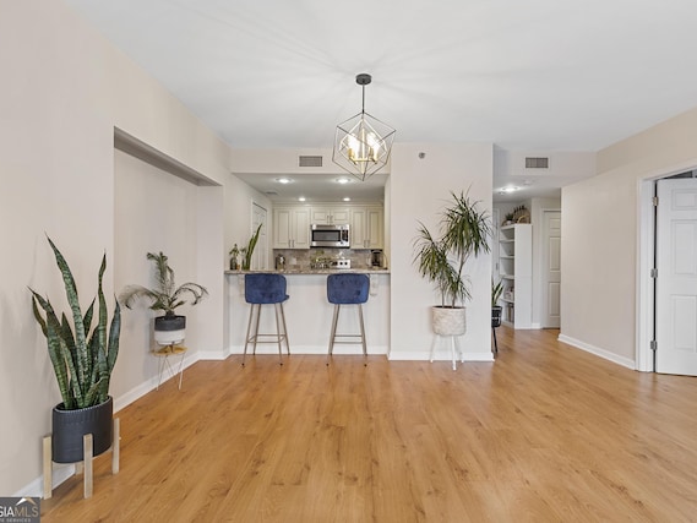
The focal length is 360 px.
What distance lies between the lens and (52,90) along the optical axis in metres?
1.90

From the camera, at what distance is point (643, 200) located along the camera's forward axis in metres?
3.87

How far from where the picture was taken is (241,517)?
166cm

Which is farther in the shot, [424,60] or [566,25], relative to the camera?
[424,60]

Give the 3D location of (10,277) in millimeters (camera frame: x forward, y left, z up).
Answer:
(1655, 1512, -72)

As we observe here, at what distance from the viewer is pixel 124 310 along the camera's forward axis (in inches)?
117

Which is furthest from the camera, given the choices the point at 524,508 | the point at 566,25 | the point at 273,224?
the point at 273,224

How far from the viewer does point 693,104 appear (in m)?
3.18

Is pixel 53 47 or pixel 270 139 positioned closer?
pixel 53 47

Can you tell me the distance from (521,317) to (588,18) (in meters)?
5.20

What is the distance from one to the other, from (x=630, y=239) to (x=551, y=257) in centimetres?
237

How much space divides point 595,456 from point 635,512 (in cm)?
51

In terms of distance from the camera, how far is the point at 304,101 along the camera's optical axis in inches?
124

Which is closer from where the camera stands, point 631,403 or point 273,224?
point 631,403

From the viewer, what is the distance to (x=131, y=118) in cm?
257

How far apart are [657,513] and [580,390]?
5.87ft

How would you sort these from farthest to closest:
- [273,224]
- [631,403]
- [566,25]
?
[273,224], [631,403], [566,25]

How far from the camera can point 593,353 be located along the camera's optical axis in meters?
4.62

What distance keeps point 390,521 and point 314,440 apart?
0.85m

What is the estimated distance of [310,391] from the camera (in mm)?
3279

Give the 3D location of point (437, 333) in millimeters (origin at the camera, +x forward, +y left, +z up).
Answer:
(4075, -1004, -812)

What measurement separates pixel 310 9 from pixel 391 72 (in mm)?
850

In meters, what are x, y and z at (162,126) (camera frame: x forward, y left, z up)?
(2.94, 1.49, 1.08)
